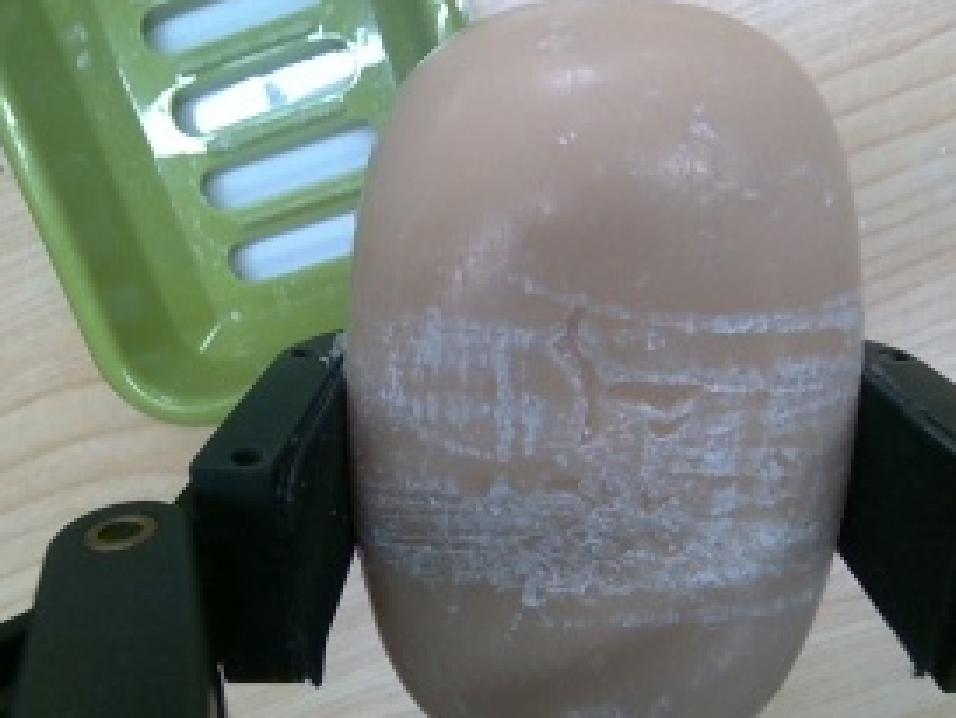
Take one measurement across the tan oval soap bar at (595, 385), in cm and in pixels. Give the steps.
True span: about 4.8 cm
Endpoints: (348, 385), (856, 385)
Apparent span = 856 - 348 = 508 px
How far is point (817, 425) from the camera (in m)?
0.070
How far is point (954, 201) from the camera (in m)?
0.180
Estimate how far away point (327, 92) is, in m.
0.170
